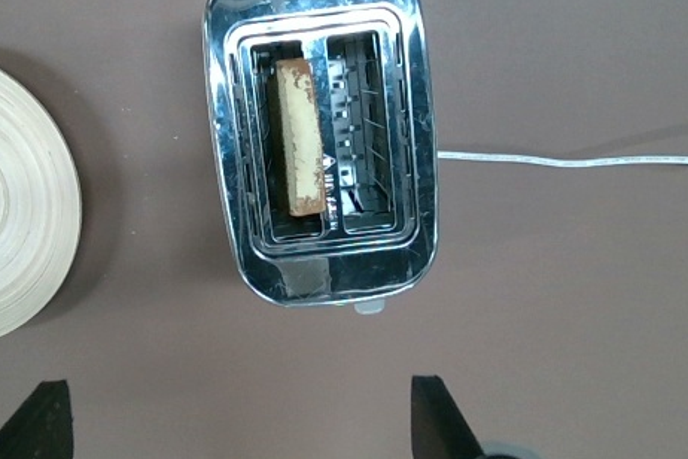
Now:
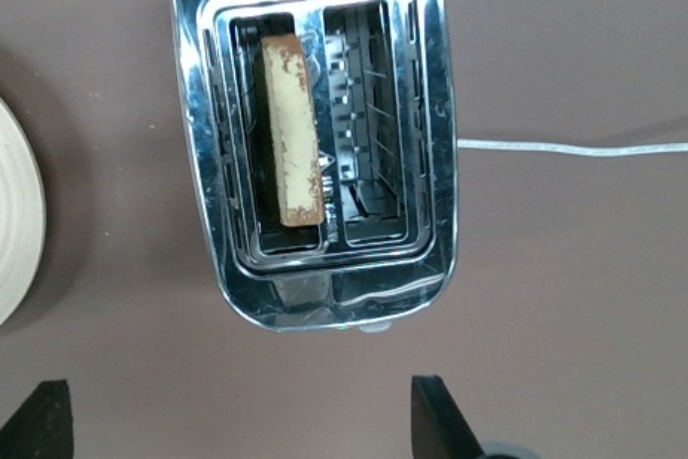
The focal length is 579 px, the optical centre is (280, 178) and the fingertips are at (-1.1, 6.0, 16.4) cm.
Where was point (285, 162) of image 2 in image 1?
[295, 159]
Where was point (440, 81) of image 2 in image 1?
[422, 97]
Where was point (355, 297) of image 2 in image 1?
[351, 277]
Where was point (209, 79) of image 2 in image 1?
[233, 94]
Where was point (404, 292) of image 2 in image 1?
[393, 274]
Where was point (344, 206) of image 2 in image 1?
[344, 205]
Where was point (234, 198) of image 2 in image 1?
[252, 193]
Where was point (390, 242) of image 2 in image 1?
[382, 230]
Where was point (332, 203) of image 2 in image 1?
[333, 197]
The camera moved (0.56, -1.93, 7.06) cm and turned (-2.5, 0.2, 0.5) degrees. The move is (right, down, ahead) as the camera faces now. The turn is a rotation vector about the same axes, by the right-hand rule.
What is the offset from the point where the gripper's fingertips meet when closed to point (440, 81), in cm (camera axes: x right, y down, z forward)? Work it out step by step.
In image 1: (422, 97)
Lens distortion: small
With the camera's turn undone = (422, 97) rotated by (2.5, -0.2, -0.5) degrees = (420, 70)
Disparity in x = 420 - 440 = -20 px
Pixels from centre = 420 - 280 = 140 px
Depth = (focal length * move right - pixels from centre * move ahead) / disparity = (579 * 0.56 - 140 * 7.06) / (-20) = (324.24 - 988.4) / (-20) = -664.16 / (-20) = 33.2 cm
Right of the camera = (x - centre x) * depth / focal length = (440 - 280) * 33.2 / 579 = 9.2 cm
Down from the camera = (y - centre y) * depth / focal length = (81 - 178) * 33.2 / 579 = -5.6 cm
From the fingertips = (right, down, depth) - fingertips = (9.2, -5.6, 33.2) - (-1.1, 6.0, 16.4) = (10.3, -11.6, 16.8) cm
If I closed now, would that point be between the fingertips? no
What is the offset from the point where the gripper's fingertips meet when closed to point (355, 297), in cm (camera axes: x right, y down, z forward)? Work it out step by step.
In image 1: (351, 277)
Lens distortion: small
With the camera's turn undone = (351, 277) rotated by (2.5, -0.2, -0.5) degrees = (349, 251)
Disparity in y = 251 - 297 = -46 px
Pixels from centre = 251 - 178 = 73 px
Depth = (focal length * move down - pixels from centre * move ahead) / disparity = (579 * (-1.93) - 73 * 7.06) / (-46) = (-1117.47 - 515.38) / (-46) = -1632.85 / (-46) = 35.5 cm
Right of the camera = (x - centre x) * depth / focal length = (355 - 280) * 35.5 / 579 = 4.6 cm
Down from the camera = (y - centre y) * depth / focal length = (297 - 178) * 35.5 / 579 = 7.3 cm
From the fingertips = (right, down, depth) - fingertips = (4.6, 7.3, 35.5) - (-1.1, 6.0, 16.4) = (5.7, 1.3, 19.1) cm
If I closed now, would that point be between the fingertips? no
